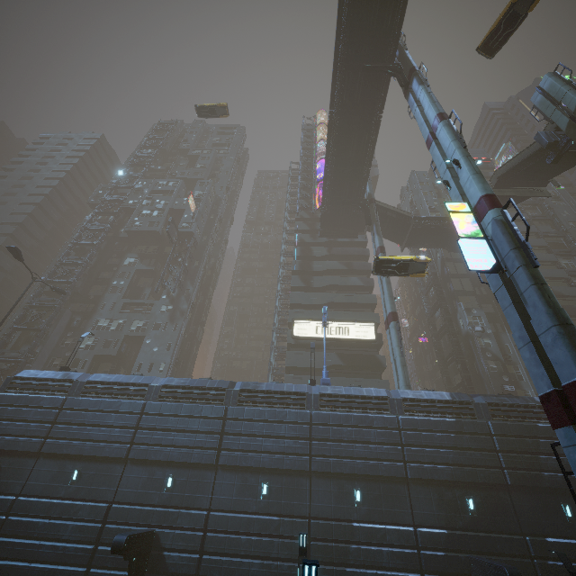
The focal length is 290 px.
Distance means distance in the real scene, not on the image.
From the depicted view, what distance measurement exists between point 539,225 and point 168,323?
63.0m

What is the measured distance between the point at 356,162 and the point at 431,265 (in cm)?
2024

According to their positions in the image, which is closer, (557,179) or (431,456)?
(431,456)

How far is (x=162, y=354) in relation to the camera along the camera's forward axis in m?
38.5

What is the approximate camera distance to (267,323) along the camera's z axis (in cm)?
6844

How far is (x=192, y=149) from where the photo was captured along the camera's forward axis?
221ft

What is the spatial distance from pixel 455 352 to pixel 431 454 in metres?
21.7

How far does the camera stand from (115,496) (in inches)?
699

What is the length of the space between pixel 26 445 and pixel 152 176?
5796 centimetres

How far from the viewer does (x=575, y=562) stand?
1549cm

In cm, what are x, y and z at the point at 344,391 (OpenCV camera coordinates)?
(423, 782, 2167)

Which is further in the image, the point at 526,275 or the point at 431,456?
the point at 431,456

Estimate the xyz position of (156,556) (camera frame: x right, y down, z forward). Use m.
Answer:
(-7.29, 14.84, 15.91)

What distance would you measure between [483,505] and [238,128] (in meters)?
85.0

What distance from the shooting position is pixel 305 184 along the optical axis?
52.1 meters

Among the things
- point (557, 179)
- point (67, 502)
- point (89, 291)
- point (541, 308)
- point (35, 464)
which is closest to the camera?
point (541, 308)

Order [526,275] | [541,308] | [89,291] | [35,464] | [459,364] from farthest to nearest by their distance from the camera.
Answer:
1. [89,291]
2. [459,364]
3. [35,464]
4. [526,275]
5. [541,308]

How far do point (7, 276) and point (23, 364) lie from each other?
29950 millimetres

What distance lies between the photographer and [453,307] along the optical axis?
39.7 metres

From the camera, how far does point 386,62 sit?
2777 cm

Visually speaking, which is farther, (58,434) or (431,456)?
(58,434)

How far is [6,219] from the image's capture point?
2202 inches

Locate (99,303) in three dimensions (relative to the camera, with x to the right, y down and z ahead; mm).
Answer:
(-28540, 2384, 43594)
